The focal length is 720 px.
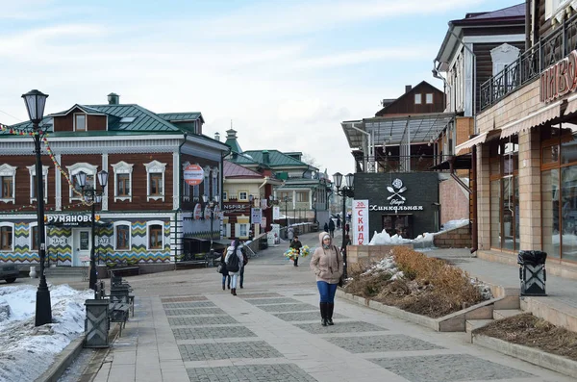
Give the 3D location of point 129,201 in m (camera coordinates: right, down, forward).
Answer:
(-9.46, 0.63, 43.03)

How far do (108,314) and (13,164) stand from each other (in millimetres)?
35515

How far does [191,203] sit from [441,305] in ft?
110

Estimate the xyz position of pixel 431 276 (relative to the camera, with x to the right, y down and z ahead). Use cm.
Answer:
(286, 171, 1449)

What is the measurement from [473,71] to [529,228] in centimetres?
1632

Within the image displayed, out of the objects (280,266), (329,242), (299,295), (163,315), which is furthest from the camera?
(280,266)

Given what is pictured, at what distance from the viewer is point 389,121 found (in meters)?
30.9

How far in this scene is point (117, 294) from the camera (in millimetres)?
16234

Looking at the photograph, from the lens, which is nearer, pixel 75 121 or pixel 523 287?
pixel 523 287

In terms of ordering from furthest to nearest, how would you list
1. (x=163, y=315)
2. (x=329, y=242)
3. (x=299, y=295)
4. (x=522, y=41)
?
(x=522, y=41) > (x=299, y=295) > (x=163, y=315) > (x=329, y=242)

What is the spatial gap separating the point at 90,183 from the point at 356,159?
16.7m

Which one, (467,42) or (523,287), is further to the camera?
(467,42)

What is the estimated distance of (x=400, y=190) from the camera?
31.7 m

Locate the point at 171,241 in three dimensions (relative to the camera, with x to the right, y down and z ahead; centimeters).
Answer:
(-685, 299, 4247)

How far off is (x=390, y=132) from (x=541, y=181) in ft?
58.1

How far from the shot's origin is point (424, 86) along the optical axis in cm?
5466

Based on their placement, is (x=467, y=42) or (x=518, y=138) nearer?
(x=518, y=138)

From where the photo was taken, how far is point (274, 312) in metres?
16.4

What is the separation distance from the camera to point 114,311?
13.8 m

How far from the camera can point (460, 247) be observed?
26156 millimetres

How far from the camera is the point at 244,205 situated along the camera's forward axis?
203ft

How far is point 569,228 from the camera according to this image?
15.1 metres

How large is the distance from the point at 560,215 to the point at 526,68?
395cm
